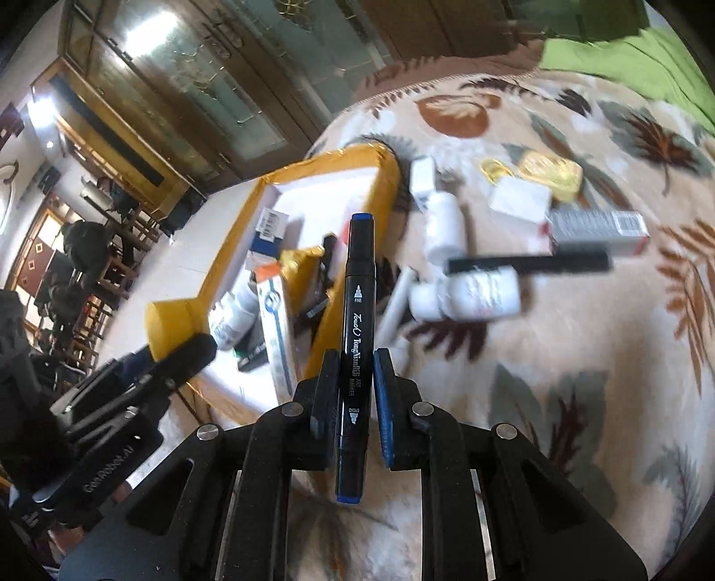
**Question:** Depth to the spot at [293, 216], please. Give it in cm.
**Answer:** The depth of the spot at [293, 216] is 36.7 cm.

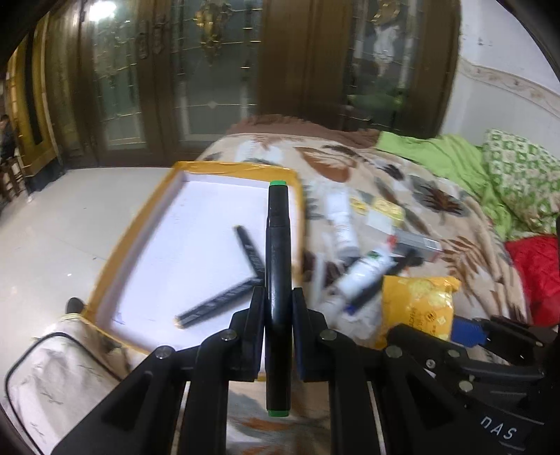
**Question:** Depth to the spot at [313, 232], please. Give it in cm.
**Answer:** The depth of the spot at [313, 232] is 32.7 cm.

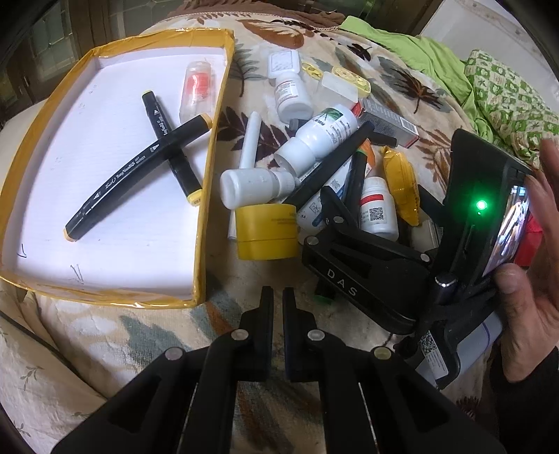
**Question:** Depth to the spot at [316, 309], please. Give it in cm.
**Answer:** The depth of the spot at [316, 309] is 15.3 cm.

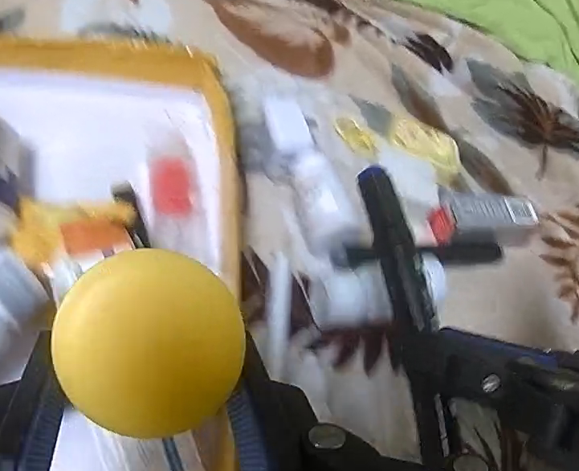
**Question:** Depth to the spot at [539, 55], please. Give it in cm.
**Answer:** The depth of the spot at [539, 55] is 52.1 cm.

